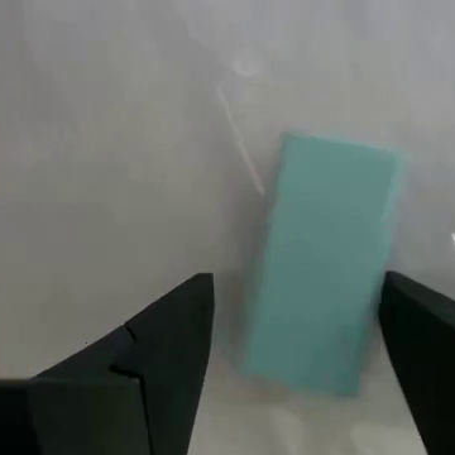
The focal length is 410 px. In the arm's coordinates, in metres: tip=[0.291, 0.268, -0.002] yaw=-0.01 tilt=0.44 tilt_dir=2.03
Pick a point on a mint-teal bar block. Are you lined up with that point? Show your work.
Mint-teal bar block: pixel (320, 254)
Where the gripper would land: (307, 297)
Gap right in the image ≈ 0.004 m
Gap up in the image ≈ 0.011 m
Image right, in the arm's axes = (cos(yaw), sin(yaw)) = (cos(-0.01), sin(-0.01)) = (1.000, -0.010)
Image up, in the arm's axes = (-sin(yaw), cos(yaw)) = (0.010, 1.000)
Move = gap right · image right + gap up · image up = 0.004 · (1.000, -0.010) + 0.011 · (0.010, 1.000) = (0.004, 0.011) m
Goal = tip + move = (0.291, 0.268) + (0.004, 0.011) = (0.295, 0.279) m
Length of the move = √(0.004² + 0.011²) = 0.012 m
Lined up (within 0.02 m)? 0.012 < 0.02, so yes
